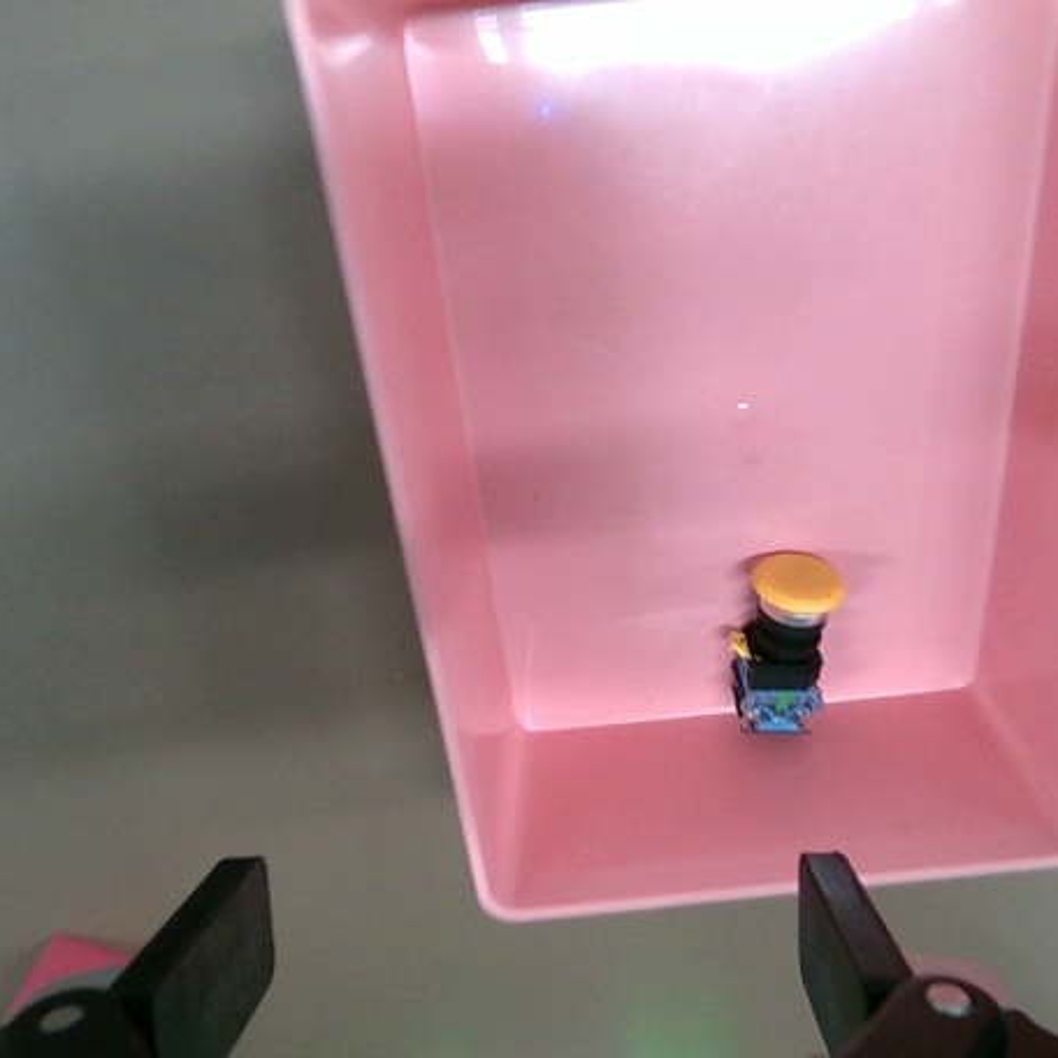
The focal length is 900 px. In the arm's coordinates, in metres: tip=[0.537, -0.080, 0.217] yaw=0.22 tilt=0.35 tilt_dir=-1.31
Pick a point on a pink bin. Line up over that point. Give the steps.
Pink bin: at (859, 272)
Spot straight below the gripper: (552, 437)
Gap right in the picture ≈ 0.117 m
Gap up in the picture ≈ 0.065 m
Picture right, in the arm's axes = (cos(yaw), sin(yaw)) = (cos(0.22), sin(0.22)) = (0.976, 0.218)
Picture up, in the arm's axes = (-sin(yaw), cos(yaw)) = (-0.218, 0.976)
Move = gap right × picture right + gap up × picture up = 0.117 × (0.976, 0.218) + 0.065 × (-0.218, 0.976) = (0.100, 0.089) m
Target = tip + move = (0.537, -0.080) + (0.100, 0.089) = (0.637, 0.009) m
Distance to move = √(0.100² + 0.089²) = 0.134 m
Lined up to begin with (within 0.02 m)? 0.134 ≥ 0.02, so no
